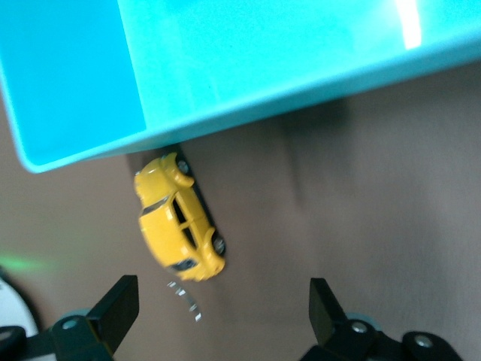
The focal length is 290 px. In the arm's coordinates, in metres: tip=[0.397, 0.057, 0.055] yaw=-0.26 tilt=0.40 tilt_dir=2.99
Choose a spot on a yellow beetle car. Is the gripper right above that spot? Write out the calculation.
Yellow beetle car: at (181, 237)
Spot straight below the gripper: (264, 251)
Gap right in the image: about -0.054 m
Gap up in the image: about 0.017 m
Image right, in the arm's axes = (cos(yaw), sin(yaw)) = (cos(-0.26), sin(-0.26)) = (0.966, -0.257)
Image up, in the arm's axes = (-sin(yaw), cos(yaw)) = (0.257, 0.966)
Move = gap right * image right + gap up * image up = -0.054 * (0.966, -0.257) + 0.017 * (0.257, 0.966) = (-0.048, 0.030) m
Target = tip + move = (0.397, 0.057) + (-0.048, 0.030) = (0.349, 0.087) m
Length of the move = sqrt((-0.048)^2 + 0.030^2) = 0.057 m
Lined up (within 0.02 m)? 0.057 >= 0.02, so no
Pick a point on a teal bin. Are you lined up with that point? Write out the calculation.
Teal bin: at (104, 78)
Spot straight below the gripper: (264, 251)
Gap right in the image: about -0.118 m
Gap up in the image: about 0.137 m
Image right, in the arm's axes = (cos(yaw), sin(yaw)) = (cos(-0.26), sin(-0.26)) = (0.966, -0.257)
Image up, in the arm's axes = (-sin(yaw), cos(yaw)) = (0.257, 0.966)
Move = gap right * image right + gap up * image up = -0.118 * (0.966, -0.257) + 0.137 * (0.257, 0.966) = (-0.079, 0.163) m
Target = tip + move = (0.397, 0.057) + (-0.079, 0.163) = (0.318, 0.220) m
Length of the move = sqrt((-0.079)^2 + 0.163^2) = 0.181 m
Lined up (within 0.02 m)? 0.181 >= 0.02, so no
